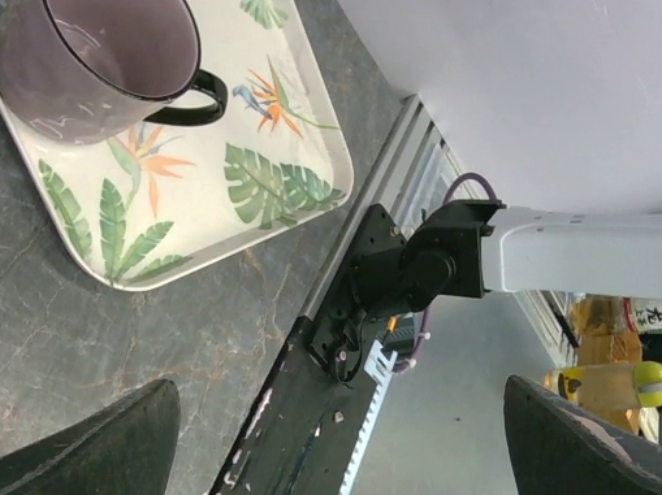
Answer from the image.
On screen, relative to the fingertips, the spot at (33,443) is lower.
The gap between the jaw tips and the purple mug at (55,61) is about 23.5 cm.
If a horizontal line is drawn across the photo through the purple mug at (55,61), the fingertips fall below it.
